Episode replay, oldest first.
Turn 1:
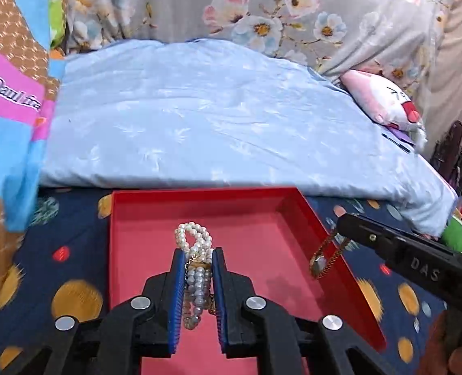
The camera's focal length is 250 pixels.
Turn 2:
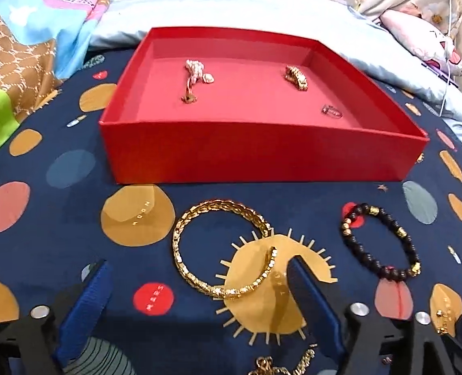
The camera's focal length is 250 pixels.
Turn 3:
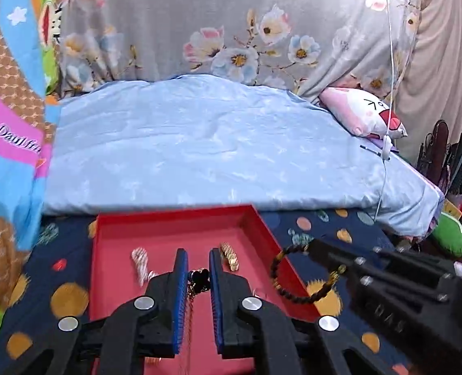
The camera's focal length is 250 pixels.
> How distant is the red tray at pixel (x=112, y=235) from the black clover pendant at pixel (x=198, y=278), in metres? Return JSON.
{"value_m": 0.268}
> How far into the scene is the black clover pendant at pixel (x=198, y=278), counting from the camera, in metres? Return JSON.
{"value_m": 0.121}
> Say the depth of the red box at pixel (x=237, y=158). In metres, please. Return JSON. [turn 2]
{"value_m": 0.148}
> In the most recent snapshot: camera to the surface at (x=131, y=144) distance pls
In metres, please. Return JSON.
{"value_m": 0.533}
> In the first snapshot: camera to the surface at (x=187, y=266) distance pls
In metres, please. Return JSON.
{"value_m": 0.118}
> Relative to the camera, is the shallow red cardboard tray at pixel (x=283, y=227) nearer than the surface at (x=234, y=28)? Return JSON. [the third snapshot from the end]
{"value": true}
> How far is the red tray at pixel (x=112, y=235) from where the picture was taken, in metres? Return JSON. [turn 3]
{"value_m": 0.336}
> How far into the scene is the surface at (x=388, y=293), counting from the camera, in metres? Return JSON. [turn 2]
{"value_m": 0.127}
